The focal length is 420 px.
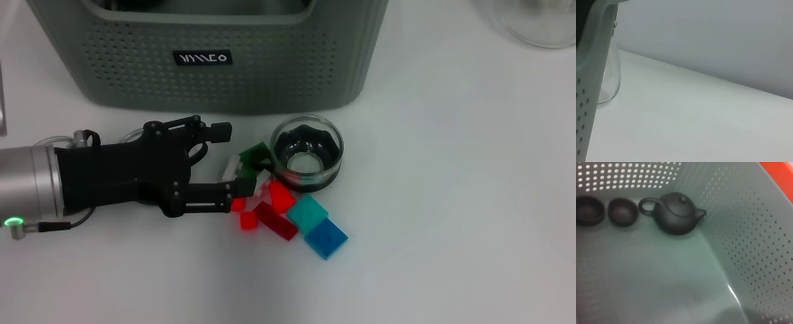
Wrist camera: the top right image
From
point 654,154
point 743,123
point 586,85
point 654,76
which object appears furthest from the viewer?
point 654,76

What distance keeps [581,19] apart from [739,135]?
342 mm

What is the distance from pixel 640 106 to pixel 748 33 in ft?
1.085

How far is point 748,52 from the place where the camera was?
2.861 ft

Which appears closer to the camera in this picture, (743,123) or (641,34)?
(743,123)

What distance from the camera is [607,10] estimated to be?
0.847 ft

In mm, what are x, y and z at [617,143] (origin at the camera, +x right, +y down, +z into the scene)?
(-80, 74, 503)

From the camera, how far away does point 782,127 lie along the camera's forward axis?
0.679 metres

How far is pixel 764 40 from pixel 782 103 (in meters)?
0.140

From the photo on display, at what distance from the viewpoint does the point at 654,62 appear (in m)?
0.880

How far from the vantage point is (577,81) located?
0.861 feet

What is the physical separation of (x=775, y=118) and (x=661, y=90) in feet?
0.626

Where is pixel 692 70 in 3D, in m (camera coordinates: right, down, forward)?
(0.017, -0.022, 0.883)

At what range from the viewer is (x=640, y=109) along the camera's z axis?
2.033 ft

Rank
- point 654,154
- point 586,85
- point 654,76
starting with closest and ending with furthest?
point 586,85, point 654,154, point 654,76

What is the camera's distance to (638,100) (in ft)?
2.127

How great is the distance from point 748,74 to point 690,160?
1.355 feet

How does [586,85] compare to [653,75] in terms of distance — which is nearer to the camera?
[586,85]

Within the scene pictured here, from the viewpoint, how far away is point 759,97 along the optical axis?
31.51 inches

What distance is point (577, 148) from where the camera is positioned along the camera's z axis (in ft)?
0.975

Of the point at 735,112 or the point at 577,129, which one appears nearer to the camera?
the point at 577,129

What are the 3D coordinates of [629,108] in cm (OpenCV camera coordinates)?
(-7.9, 4.1, 61.1)

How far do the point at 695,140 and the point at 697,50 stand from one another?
14.18 inches
